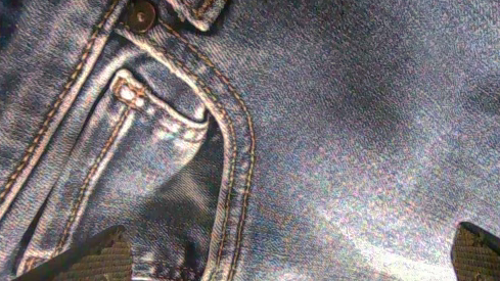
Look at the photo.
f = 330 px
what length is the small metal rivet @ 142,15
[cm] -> about 1.2 centimeters
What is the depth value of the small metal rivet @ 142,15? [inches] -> about 4.5 inches
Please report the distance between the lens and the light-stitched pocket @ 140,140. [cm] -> about 13.1 centimeters
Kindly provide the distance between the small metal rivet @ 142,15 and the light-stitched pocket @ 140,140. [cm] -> about 4.8 centimeters
